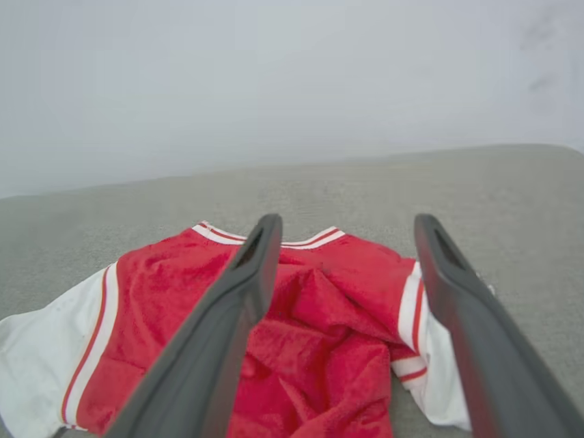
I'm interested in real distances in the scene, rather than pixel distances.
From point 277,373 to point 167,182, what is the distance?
15.22 inches

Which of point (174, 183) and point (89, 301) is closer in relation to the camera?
point (89, 301)

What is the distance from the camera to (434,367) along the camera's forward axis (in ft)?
0.604

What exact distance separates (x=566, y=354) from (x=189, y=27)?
64.6 centimetres

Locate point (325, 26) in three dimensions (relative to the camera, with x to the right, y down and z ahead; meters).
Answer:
(0.053, -0.312, 0.522)

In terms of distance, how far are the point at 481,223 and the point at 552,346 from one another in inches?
5.12

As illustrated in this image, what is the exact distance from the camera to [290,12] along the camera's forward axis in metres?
0.519

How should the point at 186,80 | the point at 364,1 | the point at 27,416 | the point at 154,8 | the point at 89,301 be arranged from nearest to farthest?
the point at 27,416, the point at 89,301, the point at 364,1, the point at 154,8, the point at 186,80

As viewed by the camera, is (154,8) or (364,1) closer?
(364,1)

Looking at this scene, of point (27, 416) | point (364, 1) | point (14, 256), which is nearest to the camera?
point (27, 416)

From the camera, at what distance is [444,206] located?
1.090 feet

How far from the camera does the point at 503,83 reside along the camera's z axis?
0.519 metres

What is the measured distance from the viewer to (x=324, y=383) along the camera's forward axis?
20.2 cm

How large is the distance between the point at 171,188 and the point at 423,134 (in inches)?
17.51

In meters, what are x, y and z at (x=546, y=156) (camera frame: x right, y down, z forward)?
(0.330, -0.081, 0.385)

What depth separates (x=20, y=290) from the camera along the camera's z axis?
1.222 ft

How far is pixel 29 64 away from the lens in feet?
2.108

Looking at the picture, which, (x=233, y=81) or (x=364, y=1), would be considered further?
(x=233, y=81)

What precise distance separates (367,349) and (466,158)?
1.039ft

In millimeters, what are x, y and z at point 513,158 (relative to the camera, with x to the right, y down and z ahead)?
(286, -79, 390)

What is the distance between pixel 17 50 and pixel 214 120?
35.9 centimetres

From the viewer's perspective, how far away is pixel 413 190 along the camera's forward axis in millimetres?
365

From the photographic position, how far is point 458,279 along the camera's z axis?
0.252 feet
